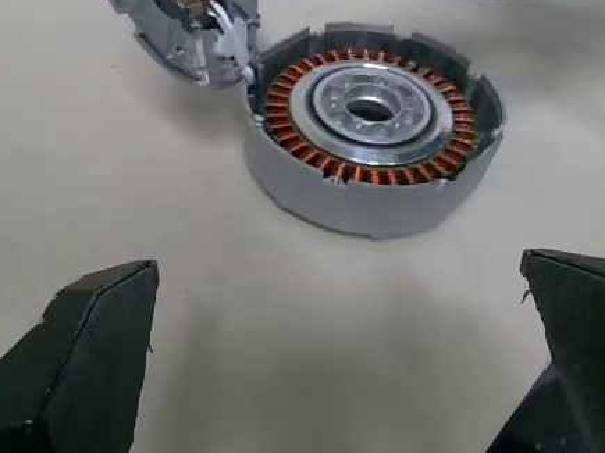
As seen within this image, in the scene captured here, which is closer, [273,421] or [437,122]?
[273,421]

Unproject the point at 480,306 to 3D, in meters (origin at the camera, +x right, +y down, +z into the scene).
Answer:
(0.056, 0.025, 0.176)

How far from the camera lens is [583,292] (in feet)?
0.284

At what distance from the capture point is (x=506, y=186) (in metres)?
0.208

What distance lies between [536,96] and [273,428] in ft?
0.606

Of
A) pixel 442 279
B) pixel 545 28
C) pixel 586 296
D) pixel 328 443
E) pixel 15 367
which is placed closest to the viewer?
pixel 15 367

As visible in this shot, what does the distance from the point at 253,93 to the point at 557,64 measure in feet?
0.509

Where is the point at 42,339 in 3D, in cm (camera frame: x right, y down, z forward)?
(-3.3, 1.4, 6.8)

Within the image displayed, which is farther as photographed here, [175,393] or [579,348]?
[175,393]

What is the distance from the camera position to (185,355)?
15.3 cm

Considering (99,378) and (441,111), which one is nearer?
(99,378)

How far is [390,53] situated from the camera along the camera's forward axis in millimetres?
221

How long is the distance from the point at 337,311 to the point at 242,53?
9.3 cm

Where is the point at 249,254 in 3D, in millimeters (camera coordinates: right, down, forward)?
(-17, 9, 176)

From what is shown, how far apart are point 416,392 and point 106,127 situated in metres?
0.141

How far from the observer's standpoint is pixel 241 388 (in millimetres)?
150

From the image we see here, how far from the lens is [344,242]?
0.183 meters

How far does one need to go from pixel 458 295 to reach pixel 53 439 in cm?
14.0

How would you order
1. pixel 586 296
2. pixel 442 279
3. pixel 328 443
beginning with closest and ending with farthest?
pixel 586 296 → pixel 328 443 → pixel 442 279

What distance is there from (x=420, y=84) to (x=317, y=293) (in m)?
0.090

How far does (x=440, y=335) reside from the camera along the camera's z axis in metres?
0.168

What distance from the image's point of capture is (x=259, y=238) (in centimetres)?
18.0

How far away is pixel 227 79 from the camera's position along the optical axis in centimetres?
17.8
